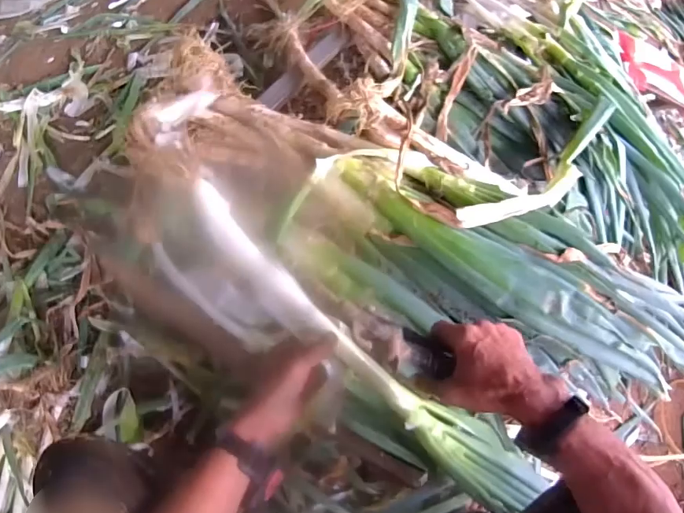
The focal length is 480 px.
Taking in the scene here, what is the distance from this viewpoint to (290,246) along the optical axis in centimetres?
63.9

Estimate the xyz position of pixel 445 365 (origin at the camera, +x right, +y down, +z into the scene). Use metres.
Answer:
(0.100, 0.104, 0.450)

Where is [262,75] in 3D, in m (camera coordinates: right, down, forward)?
(-0.213, -0.501, 1.257)

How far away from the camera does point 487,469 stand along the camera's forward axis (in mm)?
551

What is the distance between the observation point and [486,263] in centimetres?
57.0

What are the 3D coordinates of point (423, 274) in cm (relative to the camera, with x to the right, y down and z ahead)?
(10.3, 2.3, 61.1)

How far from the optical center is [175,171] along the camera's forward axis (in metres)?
0.520

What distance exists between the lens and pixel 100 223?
3.335 feet

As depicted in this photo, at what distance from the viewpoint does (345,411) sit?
0.558 meters

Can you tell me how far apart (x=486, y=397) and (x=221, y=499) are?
267 millimetres

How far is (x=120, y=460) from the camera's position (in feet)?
1.255

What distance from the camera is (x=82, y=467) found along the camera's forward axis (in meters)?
0.366

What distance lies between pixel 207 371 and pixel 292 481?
0.860ft

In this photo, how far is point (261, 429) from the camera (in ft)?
1.553
